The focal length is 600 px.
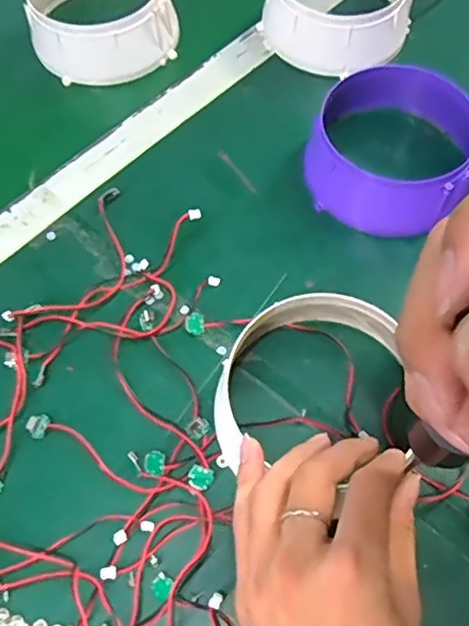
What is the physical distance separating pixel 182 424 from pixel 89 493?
0.066 m

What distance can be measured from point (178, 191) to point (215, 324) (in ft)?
0.374

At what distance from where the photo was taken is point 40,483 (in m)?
0.362

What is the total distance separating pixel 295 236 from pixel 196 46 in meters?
0.711

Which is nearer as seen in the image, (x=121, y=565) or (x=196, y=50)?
(x=121, y=565)

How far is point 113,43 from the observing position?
1.629 ft

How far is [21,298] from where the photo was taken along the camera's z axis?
41.3 centimetres

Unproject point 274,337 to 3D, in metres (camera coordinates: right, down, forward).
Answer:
(0.026, 0.016, 0.393)

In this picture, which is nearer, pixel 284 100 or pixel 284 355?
pixel 284 355

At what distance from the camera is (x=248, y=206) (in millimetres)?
446

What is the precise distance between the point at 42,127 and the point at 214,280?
0.578m

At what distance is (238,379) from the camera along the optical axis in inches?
15.07

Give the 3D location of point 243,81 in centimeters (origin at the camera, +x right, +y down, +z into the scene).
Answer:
(0.8, -19.4, 50.8)

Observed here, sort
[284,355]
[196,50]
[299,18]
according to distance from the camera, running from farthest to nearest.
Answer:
[196,50] → [299,18] → [284,355]

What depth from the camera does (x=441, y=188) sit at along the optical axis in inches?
15.73

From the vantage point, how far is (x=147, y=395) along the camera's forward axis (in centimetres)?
37.9

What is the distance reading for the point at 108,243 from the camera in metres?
0.438

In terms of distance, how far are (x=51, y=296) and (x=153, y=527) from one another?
0.557ft

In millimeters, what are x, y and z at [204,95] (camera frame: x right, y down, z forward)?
(-24, -176, 494)

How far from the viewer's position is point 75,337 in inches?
15.68

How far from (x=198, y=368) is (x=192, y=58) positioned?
0.792 m

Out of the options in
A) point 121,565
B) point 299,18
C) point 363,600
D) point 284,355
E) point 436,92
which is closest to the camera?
point 363,600

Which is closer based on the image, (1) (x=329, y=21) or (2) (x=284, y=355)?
(2) (x=284, y=355)
